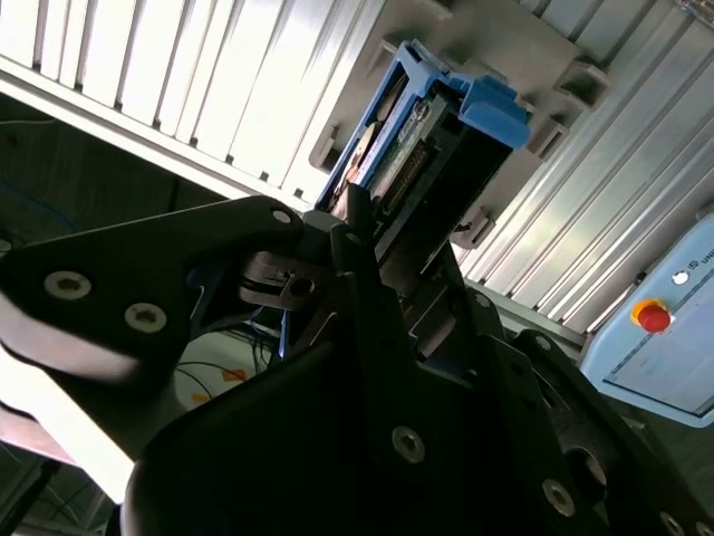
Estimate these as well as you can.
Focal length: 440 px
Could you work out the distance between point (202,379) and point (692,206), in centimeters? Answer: Approximately 149.2 centimeters
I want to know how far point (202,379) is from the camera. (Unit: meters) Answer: Approximately 1.559 meters
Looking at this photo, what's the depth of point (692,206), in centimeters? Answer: Approximately 46.3 centimeters
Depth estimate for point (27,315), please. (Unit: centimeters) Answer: Approximately 6.2 centimeters
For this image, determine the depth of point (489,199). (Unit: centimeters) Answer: Approximately 46.1 centimeters
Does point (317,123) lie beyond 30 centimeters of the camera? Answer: Yes
